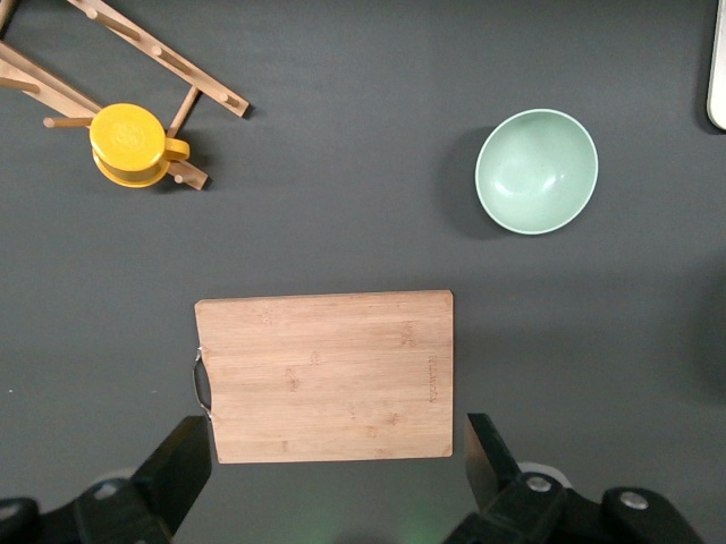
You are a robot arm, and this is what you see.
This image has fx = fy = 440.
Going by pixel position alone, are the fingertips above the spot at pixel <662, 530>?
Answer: yes
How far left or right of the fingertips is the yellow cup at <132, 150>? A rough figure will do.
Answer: 22 cm to the left
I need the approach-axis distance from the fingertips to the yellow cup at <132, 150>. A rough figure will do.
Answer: 28 cm
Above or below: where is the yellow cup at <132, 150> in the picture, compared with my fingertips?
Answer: above
